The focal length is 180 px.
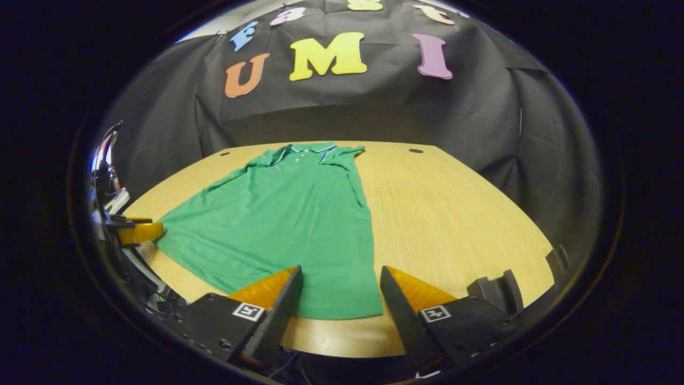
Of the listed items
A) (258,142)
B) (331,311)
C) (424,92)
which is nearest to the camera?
(331,311)

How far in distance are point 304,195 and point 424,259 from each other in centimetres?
23.6

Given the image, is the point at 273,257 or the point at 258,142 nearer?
the point at 273,257

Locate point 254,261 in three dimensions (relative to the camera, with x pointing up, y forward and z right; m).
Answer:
(-0.091, 0.178, -0.111)

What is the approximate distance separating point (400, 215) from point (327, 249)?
0.124 metres

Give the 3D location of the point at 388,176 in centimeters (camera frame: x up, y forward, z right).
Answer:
(5.3, 37.4, 10.1)

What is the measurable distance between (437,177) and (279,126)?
0.699 metres

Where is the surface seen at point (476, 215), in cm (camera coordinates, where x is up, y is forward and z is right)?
(-3.7, 23.1, 23.4)

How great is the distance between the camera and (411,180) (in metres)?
0.352

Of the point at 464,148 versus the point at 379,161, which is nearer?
the point at 379,161

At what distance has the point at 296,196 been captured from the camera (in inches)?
12.31

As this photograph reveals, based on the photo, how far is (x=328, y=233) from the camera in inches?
8.80

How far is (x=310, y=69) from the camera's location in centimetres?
53.4

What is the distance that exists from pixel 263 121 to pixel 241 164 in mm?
353

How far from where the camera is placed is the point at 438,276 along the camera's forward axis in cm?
14.8

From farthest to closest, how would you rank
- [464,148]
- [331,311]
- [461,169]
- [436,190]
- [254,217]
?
[464,148] > [461,169] > [436,190] > [254,217] > [331,311]

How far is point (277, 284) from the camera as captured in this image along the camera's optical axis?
11.0 centimetres

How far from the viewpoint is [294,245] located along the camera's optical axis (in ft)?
0.676

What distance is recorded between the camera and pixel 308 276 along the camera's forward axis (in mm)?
160

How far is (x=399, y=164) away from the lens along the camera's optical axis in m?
0.435

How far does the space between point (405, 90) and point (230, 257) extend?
2.513 feet

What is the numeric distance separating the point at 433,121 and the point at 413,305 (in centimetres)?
72.7

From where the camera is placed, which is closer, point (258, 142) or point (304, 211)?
point (304, 211)
